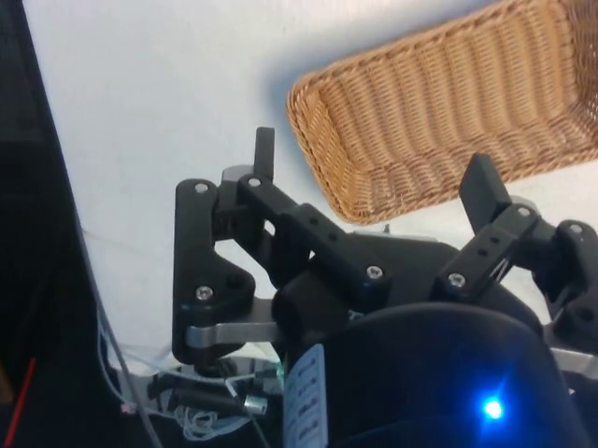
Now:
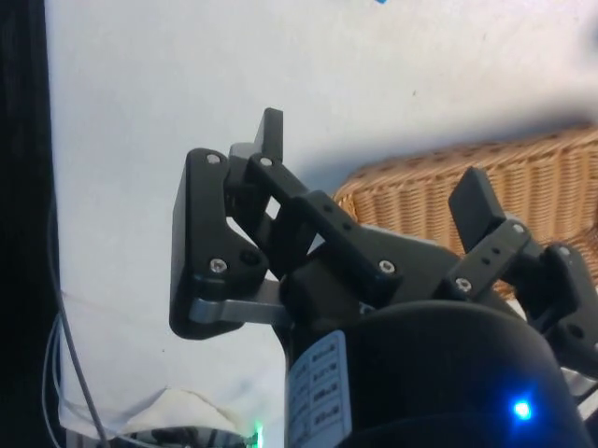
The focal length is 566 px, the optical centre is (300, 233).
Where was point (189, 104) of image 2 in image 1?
[150, 21]
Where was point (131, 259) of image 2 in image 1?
[136, 189]
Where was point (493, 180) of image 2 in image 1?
[459, 61]
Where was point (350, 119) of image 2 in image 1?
[304, 15]
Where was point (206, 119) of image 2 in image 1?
[169, 35]
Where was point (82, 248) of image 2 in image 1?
[90, 182]
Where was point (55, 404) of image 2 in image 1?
[105, 348]
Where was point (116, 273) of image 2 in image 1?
[126, 205]
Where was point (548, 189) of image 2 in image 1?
[518, 64]
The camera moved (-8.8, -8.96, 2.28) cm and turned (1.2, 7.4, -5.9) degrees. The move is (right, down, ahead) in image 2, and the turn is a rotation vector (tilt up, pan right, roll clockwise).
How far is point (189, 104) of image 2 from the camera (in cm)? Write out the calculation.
Same point in image 1: (150, 21)
Lens distortion: small
Without the rotation = (150, 21) rotated by (-1.2, -7.4, 5.9) degrees = (93, 7)
Shift in y = 7 − 104 = -97 px
Pixels from centre = 7 − 233 = -226 px
Depth = (focal length × move down − pixels from centre × move ahead) ÷ shift = (566 × (-8.96) − (-226) × 2.28) ÷ (-97) = (-5071.36 − (-515.28)) ÷ (-97) = -4556.08 ÷ (-97) = 47.0 cm
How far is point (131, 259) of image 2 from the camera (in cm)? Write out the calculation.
Same point in image 1: (136, 189)
Lens distortion: small
Without the rotation = (136, 189) rotated by (-1.2, -7.4, 5.9) degrees = (59, 178)
Shift in y = 178 − 259 = -81 px
Pixels from centre = 178 − 233 = -55 px
Depth = (focal length × move down − pixels from centre × move ahead) ÷ shift = (566 × (-8.96) − (-55) × 2.28) ÷ (-81) = (-5071.36 − (-125.4)) ÷ (-81) = -4945.96 ÷ (-81) = 61.1 cm
